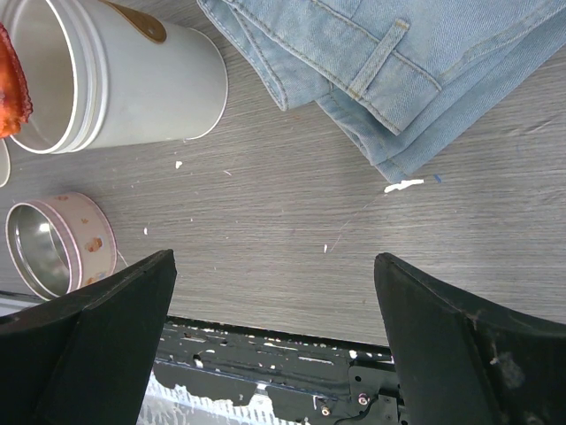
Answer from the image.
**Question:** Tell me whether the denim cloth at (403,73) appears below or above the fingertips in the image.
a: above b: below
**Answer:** a: above

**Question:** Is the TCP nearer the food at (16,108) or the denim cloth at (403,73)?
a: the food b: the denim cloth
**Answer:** b: the denim cloth

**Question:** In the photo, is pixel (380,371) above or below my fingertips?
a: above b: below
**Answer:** b: below

